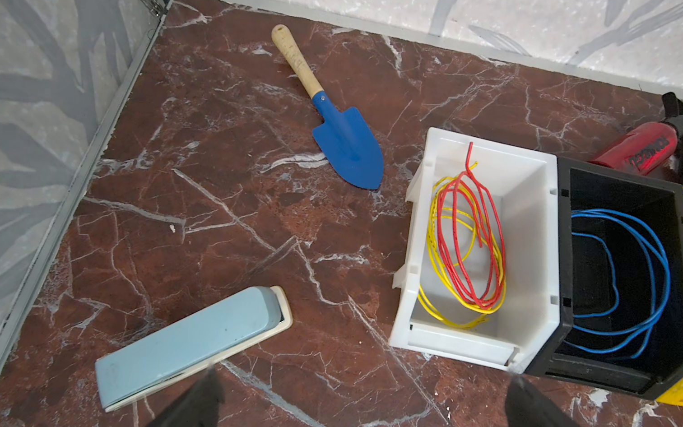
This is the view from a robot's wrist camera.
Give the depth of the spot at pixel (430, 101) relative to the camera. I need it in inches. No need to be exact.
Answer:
15 in.
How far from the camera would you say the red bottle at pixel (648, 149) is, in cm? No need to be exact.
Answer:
It's 31 cm away.
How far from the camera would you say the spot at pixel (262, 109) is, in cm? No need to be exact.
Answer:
I'd estimate 37 cm.
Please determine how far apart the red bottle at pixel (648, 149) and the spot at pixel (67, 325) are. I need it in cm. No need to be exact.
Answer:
Approximately 60 cm.
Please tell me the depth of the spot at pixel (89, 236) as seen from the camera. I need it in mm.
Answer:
The camera is 317 mm from the spot at pixel (89, 236).
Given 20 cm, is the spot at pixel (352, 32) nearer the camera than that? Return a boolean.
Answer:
False
